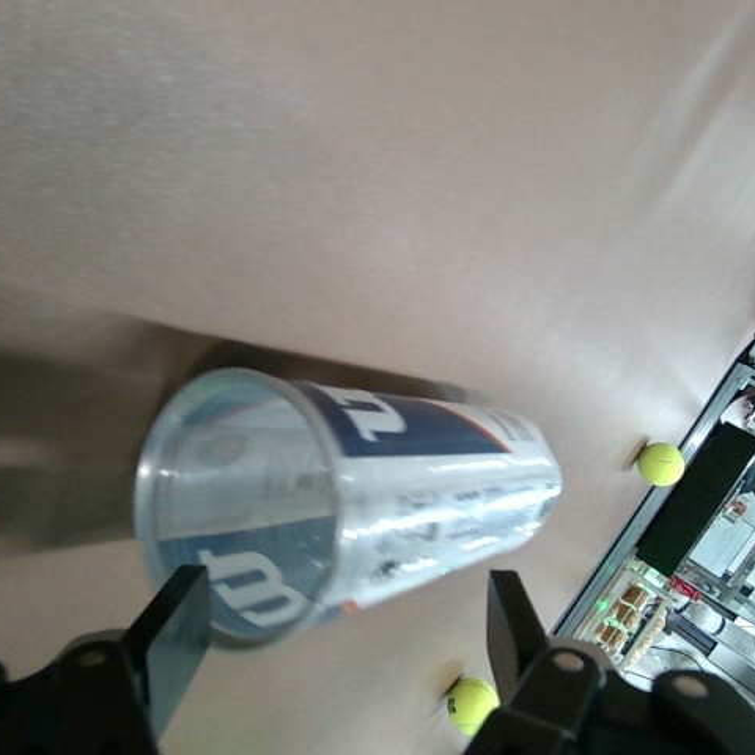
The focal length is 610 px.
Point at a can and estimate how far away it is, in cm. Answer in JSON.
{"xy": [359, 535], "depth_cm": 15.5}
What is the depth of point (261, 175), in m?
0.16
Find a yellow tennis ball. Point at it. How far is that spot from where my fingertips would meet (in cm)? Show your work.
Where the fingertips would meet: pixel (348, 614), depth ≈ 16.4 cm
Yellow tennis ball: pixel (471, 700), depth ≈ 79.1 cm
Forward = object depth − fingertip depth = 79.1 − 16.4 = 62.7 cm
Right of the fingertips ≈ 12.0 cm
Down from the fingertips ≈ 35.1 cm
Distance = √(forward² + right² + down²) = √(62.7² + 12.0² + 35.1²) = 72.9 cm
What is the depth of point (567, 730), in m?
0.09
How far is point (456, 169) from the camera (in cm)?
22.3
